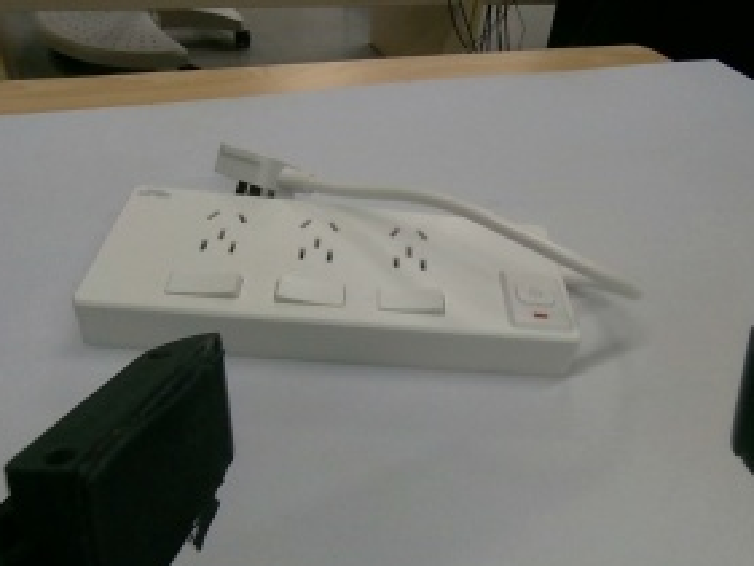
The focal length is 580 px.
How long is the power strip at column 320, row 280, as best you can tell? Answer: 0.211 meters.
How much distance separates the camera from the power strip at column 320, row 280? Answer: 0.259 meters.
